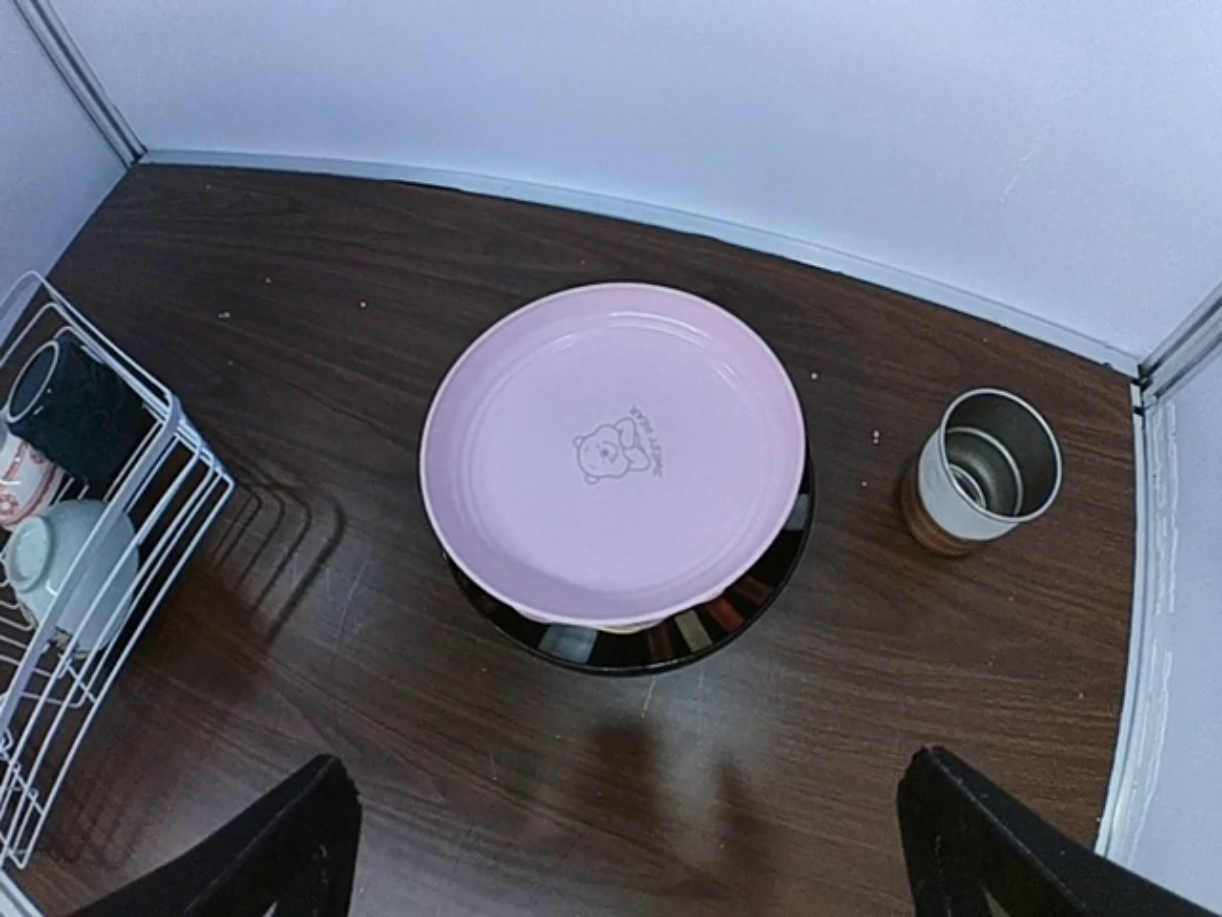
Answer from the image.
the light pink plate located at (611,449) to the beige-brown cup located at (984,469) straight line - 9.0 inches
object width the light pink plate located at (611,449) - 7.8 inches
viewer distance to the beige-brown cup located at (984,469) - 14.0 inches
